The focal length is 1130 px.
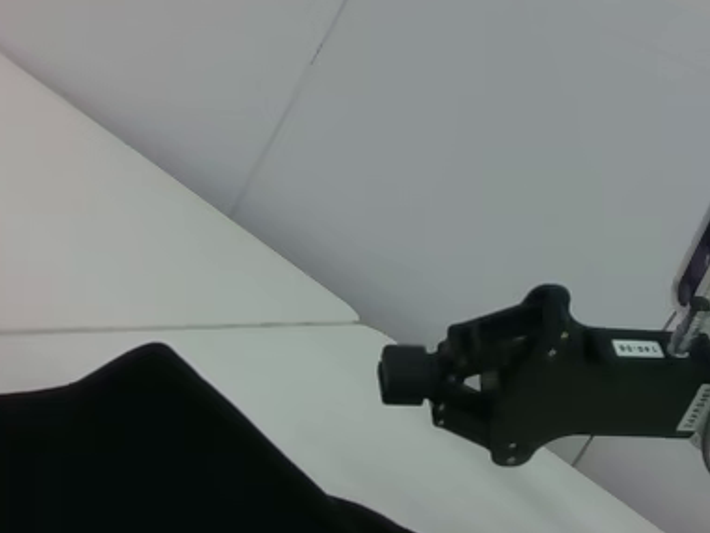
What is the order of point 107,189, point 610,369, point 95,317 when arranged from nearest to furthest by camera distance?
point 610,369, point 95,317, point 107,189

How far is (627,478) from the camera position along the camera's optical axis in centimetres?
87.4

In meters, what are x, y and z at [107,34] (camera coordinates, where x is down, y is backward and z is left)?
(-0.211, -1.048, 0.226)

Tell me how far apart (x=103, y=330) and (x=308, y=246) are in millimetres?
381

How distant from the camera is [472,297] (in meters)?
0.925

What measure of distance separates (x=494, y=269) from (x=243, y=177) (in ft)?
0.798

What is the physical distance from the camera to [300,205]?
3.231 ft

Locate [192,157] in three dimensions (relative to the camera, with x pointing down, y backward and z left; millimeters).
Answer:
(-98, -1023, 145)

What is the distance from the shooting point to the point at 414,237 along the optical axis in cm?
94.4

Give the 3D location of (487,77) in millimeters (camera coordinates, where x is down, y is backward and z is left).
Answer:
(-152, -919, -106)

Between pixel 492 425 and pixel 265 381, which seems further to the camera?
pixel 265 381

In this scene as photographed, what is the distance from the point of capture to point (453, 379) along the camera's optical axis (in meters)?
0.491

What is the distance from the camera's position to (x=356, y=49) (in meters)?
0.962

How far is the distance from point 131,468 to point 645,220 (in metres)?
0.519

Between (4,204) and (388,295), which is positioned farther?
(388,295)

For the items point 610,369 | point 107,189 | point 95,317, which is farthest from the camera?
point 107,189

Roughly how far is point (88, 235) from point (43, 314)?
157 millimetres

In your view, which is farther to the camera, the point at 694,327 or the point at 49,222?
the point at 49,222

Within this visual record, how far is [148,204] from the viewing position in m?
0.891

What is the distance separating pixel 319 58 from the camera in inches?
38.38

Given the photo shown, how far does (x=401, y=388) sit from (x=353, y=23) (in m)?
0.536

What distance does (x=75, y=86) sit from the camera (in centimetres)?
106.2

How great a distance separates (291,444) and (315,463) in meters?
0.017
